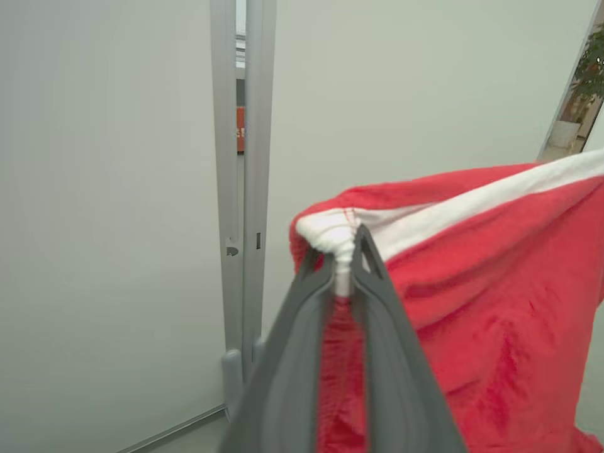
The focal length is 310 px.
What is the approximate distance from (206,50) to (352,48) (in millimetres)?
230

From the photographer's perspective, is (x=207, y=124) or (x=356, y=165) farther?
(x=356, y=165)

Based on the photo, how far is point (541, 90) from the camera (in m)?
0.801

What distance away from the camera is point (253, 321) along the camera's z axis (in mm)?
651

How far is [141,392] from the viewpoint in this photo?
0.585 meters

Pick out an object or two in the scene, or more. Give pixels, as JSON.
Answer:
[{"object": "white band", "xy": [495, 189]}]

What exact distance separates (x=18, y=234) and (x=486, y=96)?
90.4 centimetres

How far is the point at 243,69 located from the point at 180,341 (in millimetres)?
473

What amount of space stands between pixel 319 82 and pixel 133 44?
254mm

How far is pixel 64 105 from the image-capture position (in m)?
0.350

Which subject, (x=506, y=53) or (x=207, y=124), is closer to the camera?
(x=207, y=124)

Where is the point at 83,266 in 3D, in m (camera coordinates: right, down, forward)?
(-0.294, 0.054, 0.437)

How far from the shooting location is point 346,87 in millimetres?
508

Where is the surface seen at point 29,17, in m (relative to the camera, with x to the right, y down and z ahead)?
(-0.270, -0.206, 0.304)

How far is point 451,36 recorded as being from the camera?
556 millimetres

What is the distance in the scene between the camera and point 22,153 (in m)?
0.351

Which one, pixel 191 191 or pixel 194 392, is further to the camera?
pixel 194 392

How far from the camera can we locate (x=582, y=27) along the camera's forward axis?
2.466 ft
